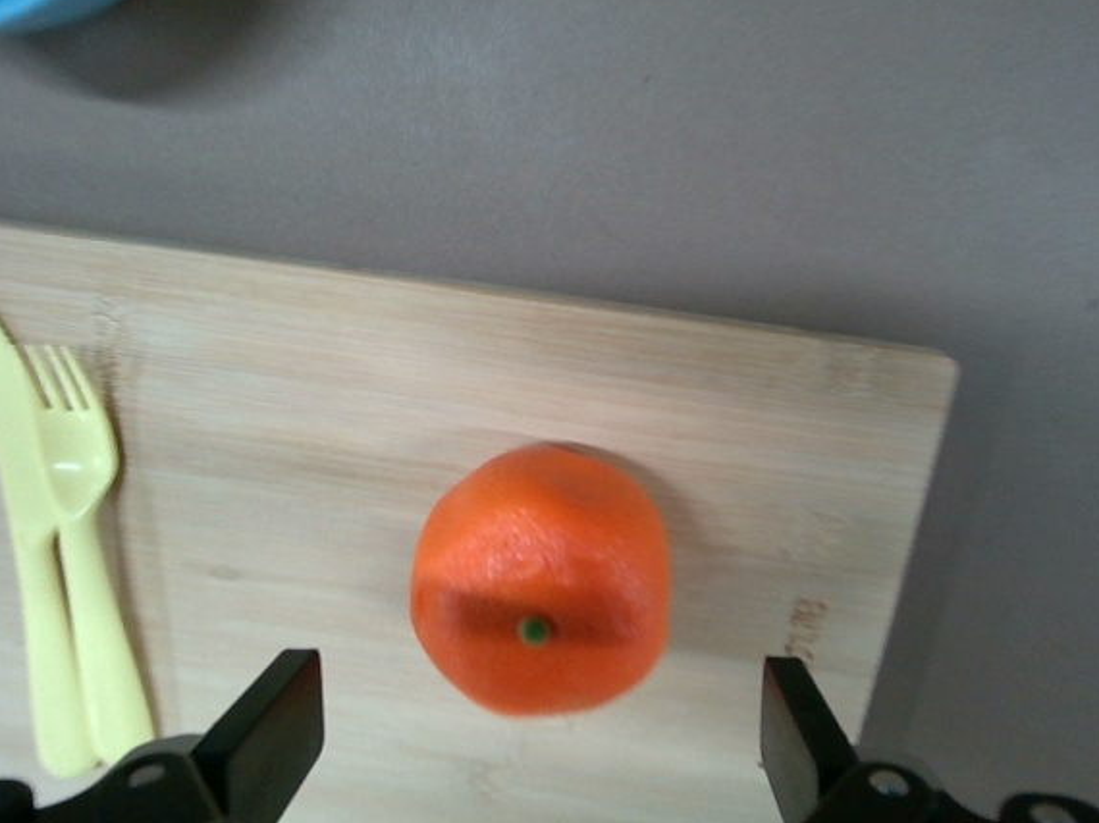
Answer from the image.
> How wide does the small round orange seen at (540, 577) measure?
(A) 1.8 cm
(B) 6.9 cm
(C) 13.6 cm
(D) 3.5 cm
(B) 6.9 cm
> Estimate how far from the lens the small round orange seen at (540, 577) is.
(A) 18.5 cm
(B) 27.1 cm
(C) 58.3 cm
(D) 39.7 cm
(A) 18.5 cm
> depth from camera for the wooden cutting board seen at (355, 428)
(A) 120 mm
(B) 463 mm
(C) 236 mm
(C) 236 mm
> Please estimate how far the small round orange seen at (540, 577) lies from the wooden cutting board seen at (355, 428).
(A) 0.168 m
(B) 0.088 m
(B) 0.088 m
